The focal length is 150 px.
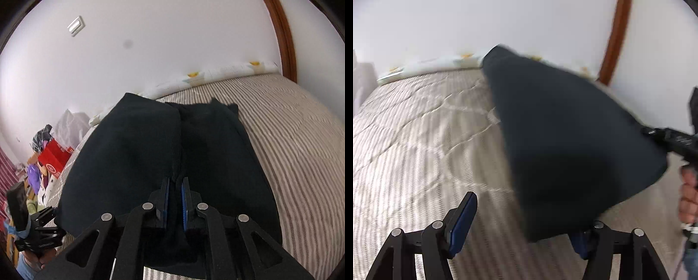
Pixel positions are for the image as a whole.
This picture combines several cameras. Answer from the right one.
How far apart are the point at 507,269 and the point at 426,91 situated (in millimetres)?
342

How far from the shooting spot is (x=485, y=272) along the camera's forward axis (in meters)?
0.075

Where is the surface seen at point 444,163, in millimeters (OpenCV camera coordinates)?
(-88, 24, 147)

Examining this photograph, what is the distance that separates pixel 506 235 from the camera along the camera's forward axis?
103mm

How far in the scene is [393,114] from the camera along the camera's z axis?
0.193 metres

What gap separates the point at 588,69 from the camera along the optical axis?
0.594 meters

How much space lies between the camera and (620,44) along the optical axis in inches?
20.56

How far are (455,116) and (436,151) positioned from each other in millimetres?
77

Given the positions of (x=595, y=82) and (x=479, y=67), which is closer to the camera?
(x=479, y=67)

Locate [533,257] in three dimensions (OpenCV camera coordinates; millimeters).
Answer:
(8, 92, 92)

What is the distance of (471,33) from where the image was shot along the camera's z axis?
1.182 feet

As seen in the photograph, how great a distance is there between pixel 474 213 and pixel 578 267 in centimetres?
10.0

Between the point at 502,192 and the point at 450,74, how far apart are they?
1.216 feet

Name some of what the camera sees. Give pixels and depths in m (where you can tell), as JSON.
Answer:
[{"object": "dark navy garment", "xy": [559, 137]}, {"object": "grey-and-white striped quilt", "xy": [409, 144], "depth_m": 0.153}]

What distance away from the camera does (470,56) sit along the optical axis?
1.275 feet

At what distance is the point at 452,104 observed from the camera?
0.786 ft

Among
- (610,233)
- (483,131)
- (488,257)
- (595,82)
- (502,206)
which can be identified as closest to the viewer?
(610,233)

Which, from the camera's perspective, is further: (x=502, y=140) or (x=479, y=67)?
(x=479, y=67)
